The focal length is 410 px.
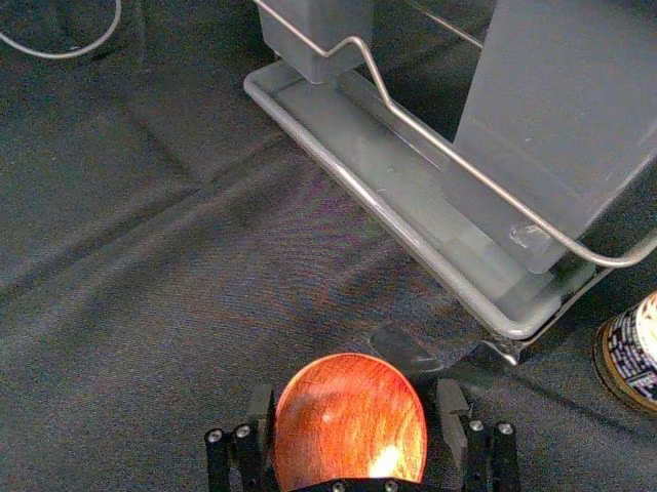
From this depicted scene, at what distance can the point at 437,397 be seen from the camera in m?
0.169

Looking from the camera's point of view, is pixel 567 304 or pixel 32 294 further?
pixel 32 294

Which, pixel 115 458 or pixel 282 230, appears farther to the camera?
pixel 282 230

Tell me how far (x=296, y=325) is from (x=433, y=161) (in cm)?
12.7

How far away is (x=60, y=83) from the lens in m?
0.298

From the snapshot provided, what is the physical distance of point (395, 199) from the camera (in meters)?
0.231

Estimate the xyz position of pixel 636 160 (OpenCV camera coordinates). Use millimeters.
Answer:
(86, -24, 111)

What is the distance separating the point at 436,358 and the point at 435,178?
104mm

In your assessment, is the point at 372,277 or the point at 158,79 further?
the point at 158,79

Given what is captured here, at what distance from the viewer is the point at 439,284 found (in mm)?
210

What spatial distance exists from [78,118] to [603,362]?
344mm

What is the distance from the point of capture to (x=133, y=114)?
0.921 feet

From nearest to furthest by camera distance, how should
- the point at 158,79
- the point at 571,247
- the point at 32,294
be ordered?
the point at 571,247, the point at 32,294, the point at 158,79

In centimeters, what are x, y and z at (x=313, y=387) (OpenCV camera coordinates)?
(-0.6, 6.1, 17.5)

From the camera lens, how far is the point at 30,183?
25.6cm

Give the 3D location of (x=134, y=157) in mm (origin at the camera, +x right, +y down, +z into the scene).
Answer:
(-126, -59, 262)

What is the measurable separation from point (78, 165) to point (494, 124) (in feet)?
0.825

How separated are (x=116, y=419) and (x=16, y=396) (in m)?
0.052

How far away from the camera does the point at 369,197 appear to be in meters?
0.224

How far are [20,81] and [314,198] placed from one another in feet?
0.822

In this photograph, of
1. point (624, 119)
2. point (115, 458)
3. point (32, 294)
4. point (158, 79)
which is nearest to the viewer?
point (624, 119)

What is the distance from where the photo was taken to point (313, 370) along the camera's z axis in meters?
0.175

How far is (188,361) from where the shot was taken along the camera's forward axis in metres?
0.199
